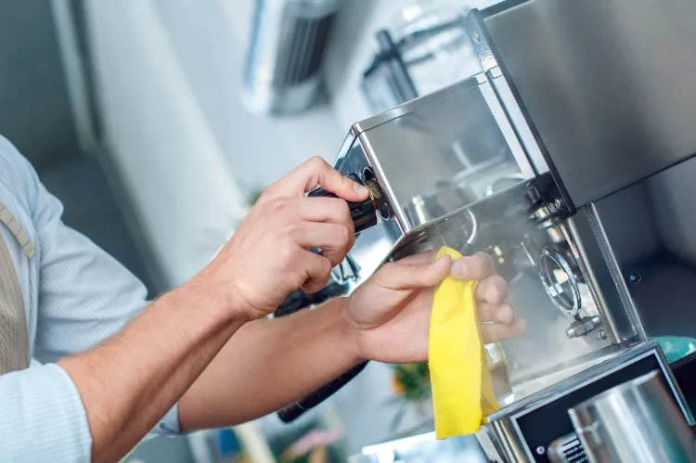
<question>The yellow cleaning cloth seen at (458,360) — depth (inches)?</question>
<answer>29.9</answer>
